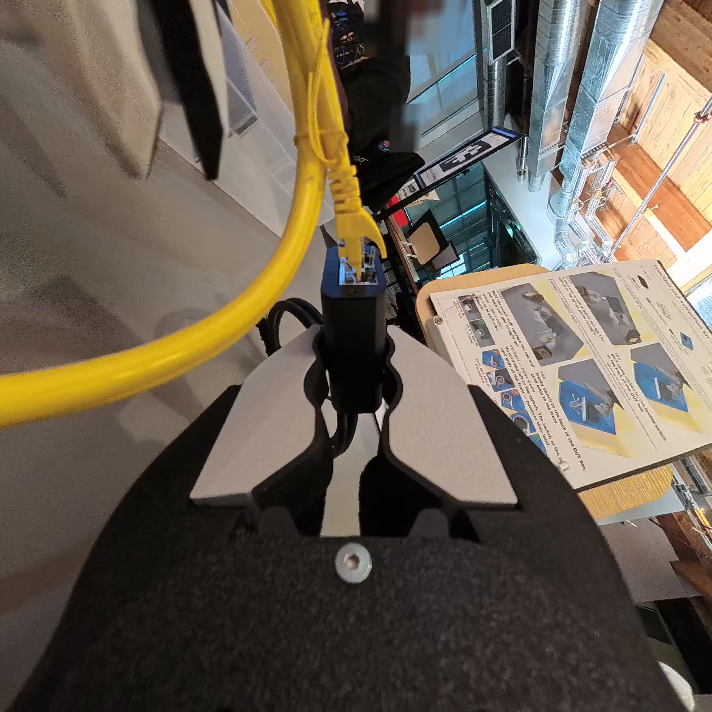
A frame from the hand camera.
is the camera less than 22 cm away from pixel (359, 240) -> yes
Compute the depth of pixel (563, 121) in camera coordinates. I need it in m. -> 3.911 m
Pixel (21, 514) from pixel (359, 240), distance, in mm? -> 145 mm
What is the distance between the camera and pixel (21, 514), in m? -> 0.101 m
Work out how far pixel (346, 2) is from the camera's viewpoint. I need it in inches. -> 43.0 in
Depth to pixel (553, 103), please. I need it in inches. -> 140.7 in
